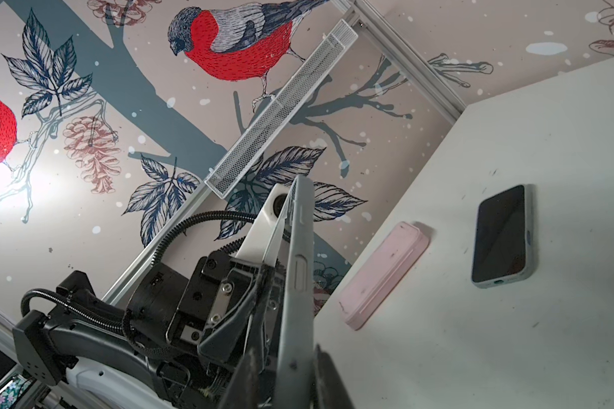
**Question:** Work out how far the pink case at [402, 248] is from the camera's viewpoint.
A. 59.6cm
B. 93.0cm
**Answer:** A

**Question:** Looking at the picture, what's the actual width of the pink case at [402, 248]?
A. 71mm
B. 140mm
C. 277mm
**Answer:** A

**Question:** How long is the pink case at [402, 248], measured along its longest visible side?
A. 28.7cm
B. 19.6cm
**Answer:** B

